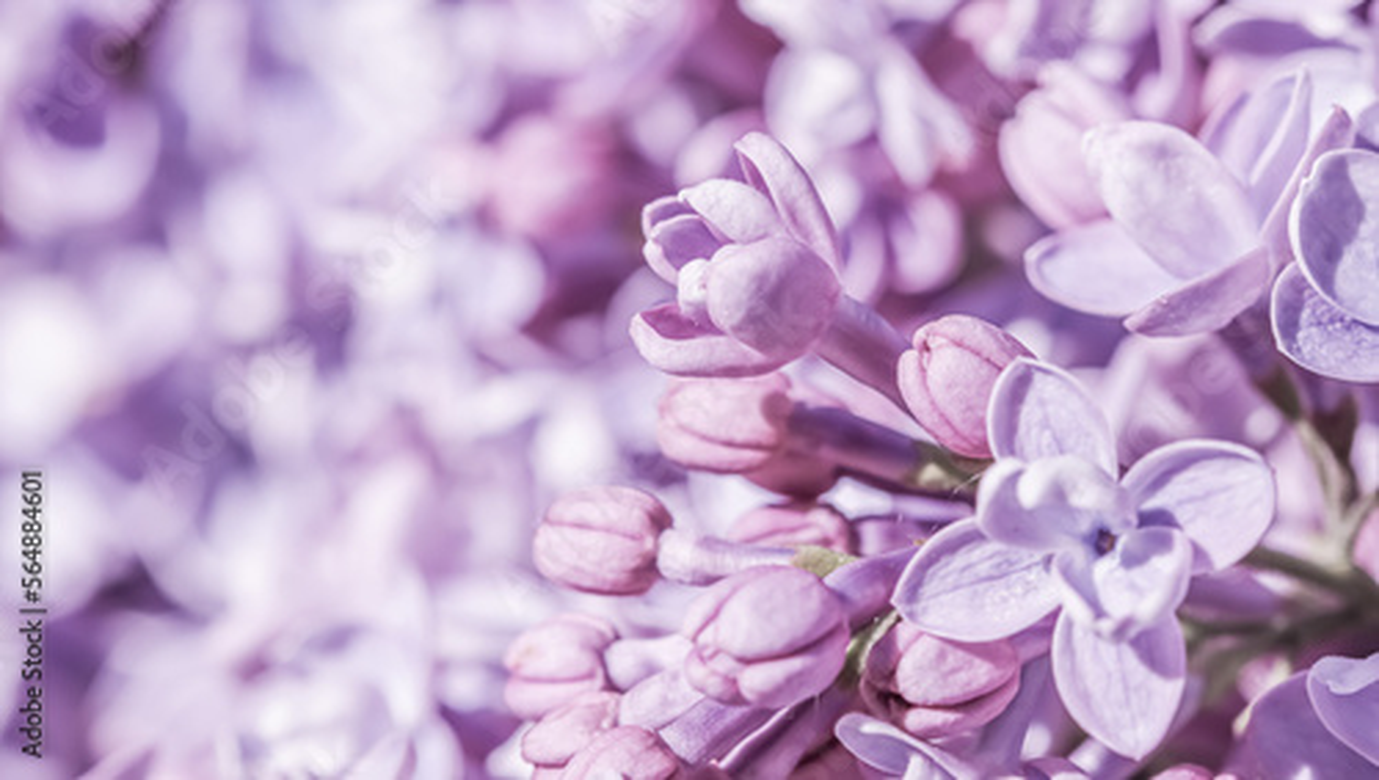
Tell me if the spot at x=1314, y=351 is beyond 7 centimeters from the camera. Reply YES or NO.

YES.

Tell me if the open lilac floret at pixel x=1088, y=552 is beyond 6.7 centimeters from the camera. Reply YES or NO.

YES.

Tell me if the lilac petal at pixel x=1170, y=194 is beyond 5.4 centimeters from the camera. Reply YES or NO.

YES.

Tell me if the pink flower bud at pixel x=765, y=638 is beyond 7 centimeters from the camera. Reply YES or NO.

YES.

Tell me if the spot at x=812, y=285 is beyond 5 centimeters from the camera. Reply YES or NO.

YES.

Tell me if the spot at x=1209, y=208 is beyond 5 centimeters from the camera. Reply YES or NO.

YES.

